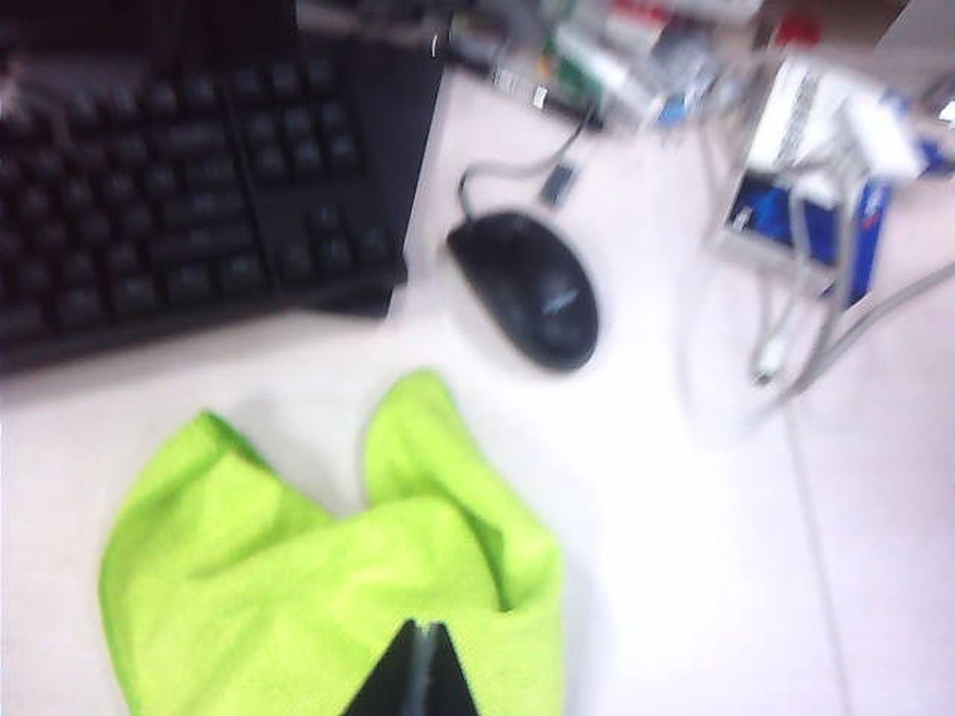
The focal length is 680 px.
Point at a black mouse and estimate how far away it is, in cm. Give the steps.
Pixel: (525, 275)
Endpoints: (483, 216), (587, 360)
Size in pixels = √((587 - 483)² + (360 - 216)²) = 178 px
Physical size ≈ 10.2 cm
Depth = focal length · physical size / size in pixels = 680 · 10.2 / 178 = 39.0 cm
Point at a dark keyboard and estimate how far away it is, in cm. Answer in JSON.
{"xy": [190, 200], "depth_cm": 33.6}
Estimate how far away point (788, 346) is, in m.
0.408
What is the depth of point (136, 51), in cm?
40.3
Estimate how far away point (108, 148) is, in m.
0.337
